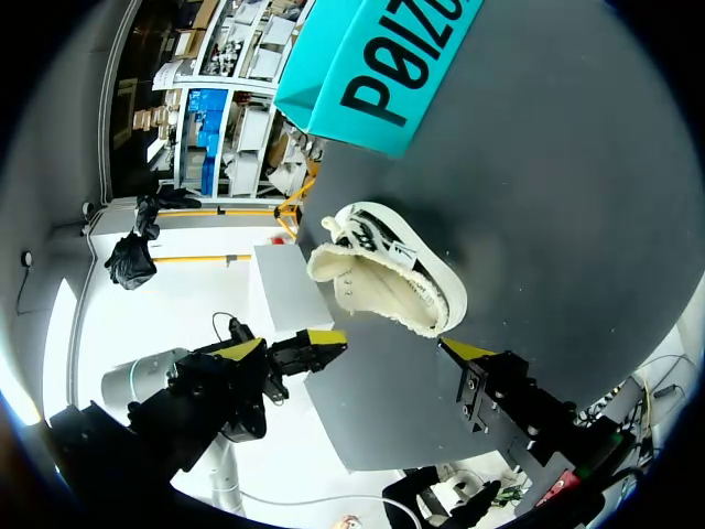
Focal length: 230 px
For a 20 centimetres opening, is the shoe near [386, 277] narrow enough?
yes
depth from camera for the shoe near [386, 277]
29.7 centimetres
